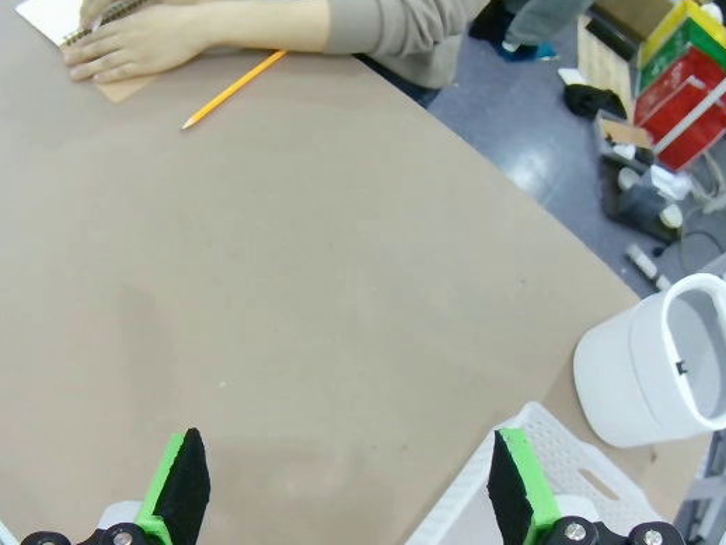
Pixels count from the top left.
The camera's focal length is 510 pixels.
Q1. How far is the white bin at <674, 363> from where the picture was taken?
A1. Around 13.6 inches.

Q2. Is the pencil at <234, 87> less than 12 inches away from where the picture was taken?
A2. Nope.

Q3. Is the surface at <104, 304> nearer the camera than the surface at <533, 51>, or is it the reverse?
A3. The surface at <104, 304> is nearer the lens.

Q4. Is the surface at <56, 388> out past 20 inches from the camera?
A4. Nope.

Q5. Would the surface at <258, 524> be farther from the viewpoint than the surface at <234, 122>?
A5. Nope.

